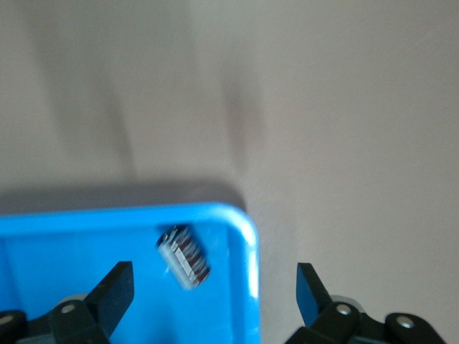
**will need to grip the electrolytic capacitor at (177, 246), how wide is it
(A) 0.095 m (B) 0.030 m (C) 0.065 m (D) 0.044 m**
B

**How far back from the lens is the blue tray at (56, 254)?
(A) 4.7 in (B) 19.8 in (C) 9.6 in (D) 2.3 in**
C

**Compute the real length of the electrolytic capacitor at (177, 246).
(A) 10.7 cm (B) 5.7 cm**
B

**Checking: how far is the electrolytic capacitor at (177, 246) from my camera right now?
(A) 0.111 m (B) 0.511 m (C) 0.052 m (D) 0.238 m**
D

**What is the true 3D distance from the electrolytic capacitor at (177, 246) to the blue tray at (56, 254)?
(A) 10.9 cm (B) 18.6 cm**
A

